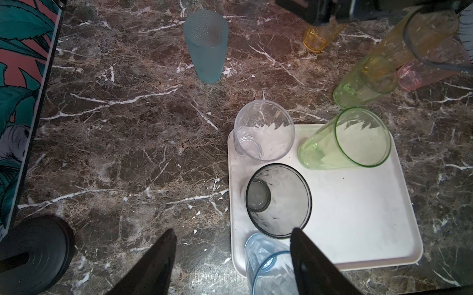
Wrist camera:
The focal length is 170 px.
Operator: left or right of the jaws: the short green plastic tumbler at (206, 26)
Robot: Left
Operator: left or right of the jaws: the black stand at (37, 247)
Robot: Left
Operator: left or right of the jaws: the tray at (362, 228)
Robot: Right
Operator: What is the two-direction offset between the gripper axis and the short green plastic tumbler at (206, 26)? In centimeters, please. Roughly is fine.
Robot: Left: 5 centimeters / up: 13 centimeters
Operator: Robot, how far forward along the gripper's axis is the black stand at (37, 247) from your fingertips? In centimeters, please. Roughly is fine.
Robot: Approximately 11 centimeters
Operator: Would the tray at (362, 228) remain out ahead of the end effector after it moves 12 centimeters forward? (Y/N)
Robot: Y
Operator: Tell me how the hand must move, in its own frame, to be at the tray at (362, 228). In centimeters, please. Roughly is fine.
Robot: Right: 26 centimeters / down: 21 centimeters / forward: 16 centimeters
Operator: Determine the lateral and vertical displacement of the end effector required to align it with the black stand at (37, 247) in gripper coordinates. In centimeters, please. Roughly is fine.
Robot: Left: 32 centimeters / down: 18 centimeters
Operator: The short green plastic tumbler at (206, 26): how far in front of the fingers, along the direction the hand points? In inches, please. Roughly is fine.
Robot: Approximately 11 inches
